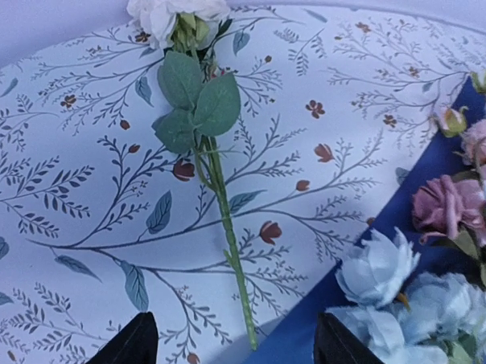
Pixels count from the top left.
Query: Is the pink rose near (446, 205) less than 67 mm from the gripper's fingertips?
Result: nope
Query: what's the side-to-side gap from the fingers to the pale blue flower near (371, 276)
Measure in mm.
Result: Taken left-right from the claw, the pale blue flower near (371, 276) is located 72 mm right.
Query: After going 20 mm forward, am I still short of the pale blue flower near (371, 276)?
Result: yep
